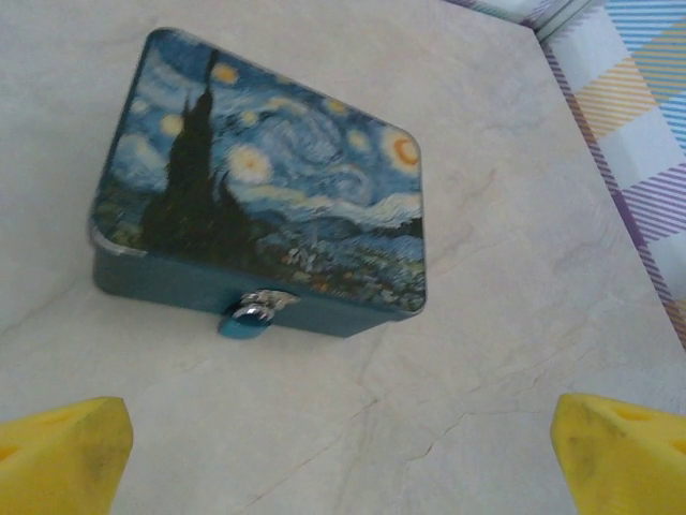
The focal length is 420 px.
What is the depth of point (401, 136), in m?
0.278
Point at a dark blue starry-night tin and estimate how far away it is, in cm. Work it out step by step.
Position in the image: (268, 182)
Opposite edges: (108, 155), (422, 214)
Size in the image = √((422 - 108)² + (214 - 155)²) = 319 px
True size ≈ 17.3 cm
Depth = focal length · true size / size in the image = 420 · 17.3 / 319 = 22.8 cm
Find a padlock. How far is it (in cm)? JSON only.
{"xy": [249, 317], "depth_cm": 23.4}
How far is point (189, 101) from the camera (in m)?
0.207
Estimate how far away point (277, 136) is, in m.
0.226
